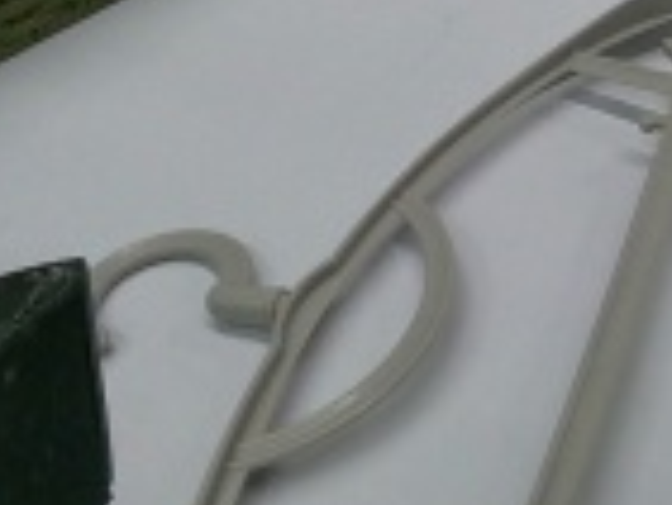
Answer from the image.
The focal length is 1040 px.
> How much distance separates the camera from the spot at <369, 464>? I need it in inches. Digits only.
11.0
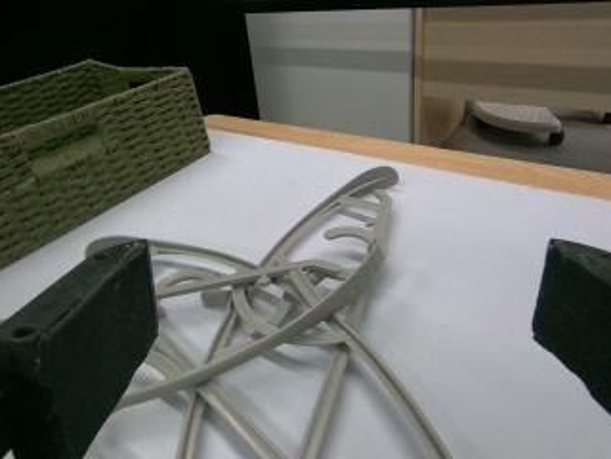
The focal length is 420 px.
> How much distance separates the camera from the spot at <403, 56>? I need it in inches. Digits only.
56.2
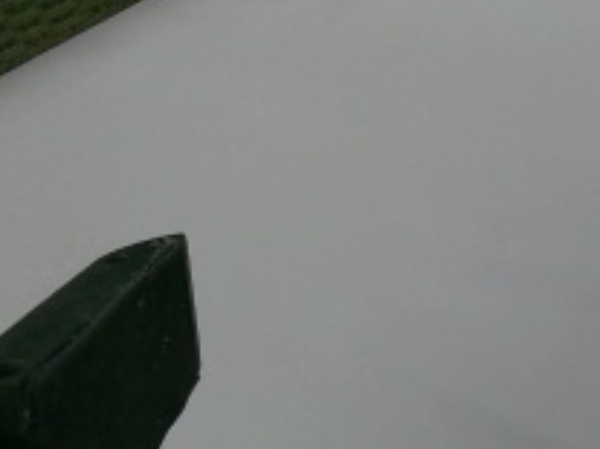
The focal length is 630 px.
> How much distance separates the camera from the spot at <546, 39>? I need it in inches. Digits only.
13.1
